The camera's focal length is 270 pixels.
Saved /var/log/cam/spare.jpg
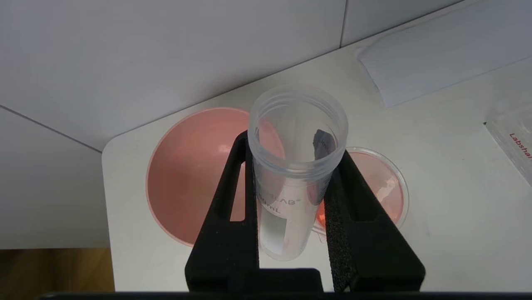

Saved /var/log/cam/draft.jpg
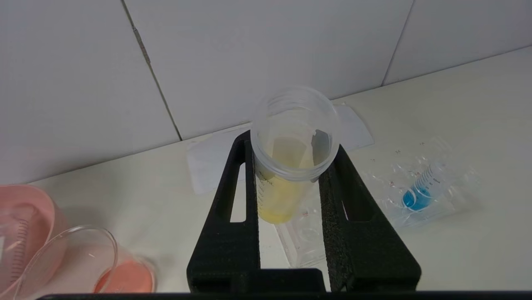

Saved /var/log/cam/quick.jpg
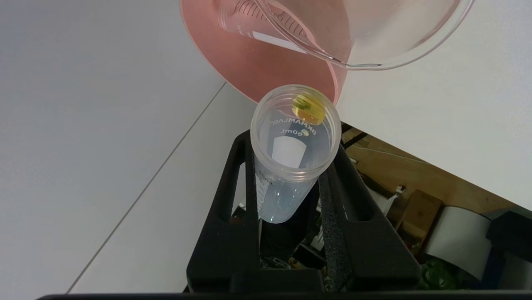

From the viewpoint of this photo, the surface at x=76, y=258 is 35.2 centimetres away.
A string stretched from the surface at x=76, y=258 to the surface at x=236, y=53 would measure 33.7 centimetres.
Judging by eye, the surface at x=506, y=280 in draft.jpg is 31.1 centimetres from the camera.
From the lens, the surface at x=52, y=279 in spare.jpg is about 118.5 centimetres away.
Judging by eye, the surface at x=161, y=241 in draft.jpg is 35.6 centimetres from the camera.
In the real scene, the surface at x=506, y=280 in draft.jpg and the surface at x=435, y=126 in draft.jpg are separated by 24.3 centimetres, point to point.
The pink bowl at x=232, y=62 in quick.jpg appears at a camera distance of 28.4 centimetres.
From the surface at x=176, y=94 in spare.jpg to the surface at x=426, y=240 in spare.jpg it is 35.2 centimetres.
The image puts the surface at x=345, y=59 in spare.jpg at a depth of 38.5 centimetres.
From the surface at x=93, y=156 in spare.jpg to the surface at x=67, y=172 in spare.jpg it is 5.5 centimetres.
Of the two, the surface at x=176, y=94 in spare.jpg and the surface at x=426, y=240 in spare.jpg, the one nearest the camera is the surface at x=426, y=240 in spare.jpg.
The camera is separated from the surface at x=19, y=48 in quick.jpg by 20.0 centimetres.
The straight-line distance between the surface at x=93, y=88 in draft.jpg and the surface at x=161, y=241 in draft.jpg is 21.9 centimetres.
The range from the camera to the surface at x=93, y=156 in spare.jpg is 42.5 centimetres.
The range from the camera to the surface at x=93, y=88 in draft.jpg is 34.5 centimetres.
